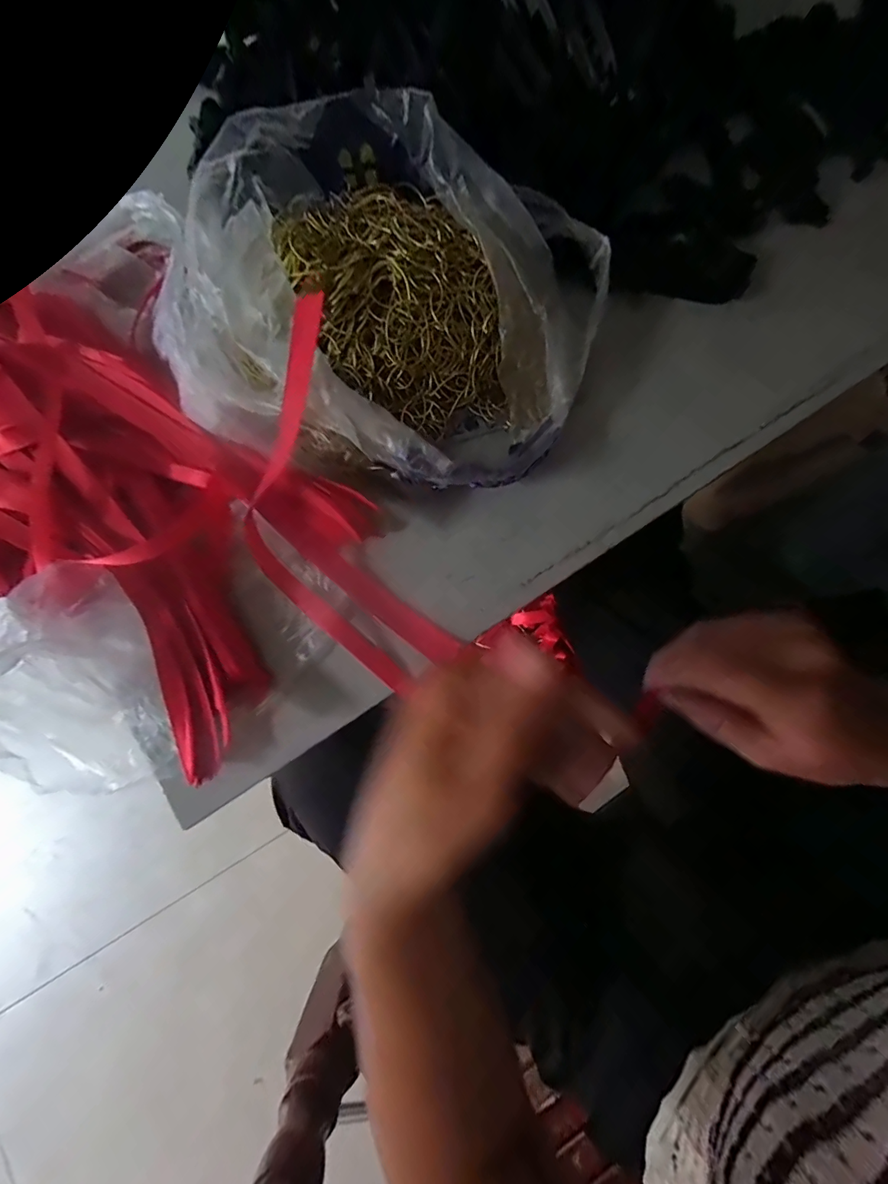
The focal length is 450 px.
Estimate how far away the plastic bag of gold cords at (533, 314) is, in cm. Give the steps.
Edges: (156, 306), (604, 306)
Real size ≈ 27.0 cm
Apparent size = 604 - 156 = 448 px
Distance from the camera = focal length × real size / apparent size = 450 × 27.0 / 448 = 27.1 cm
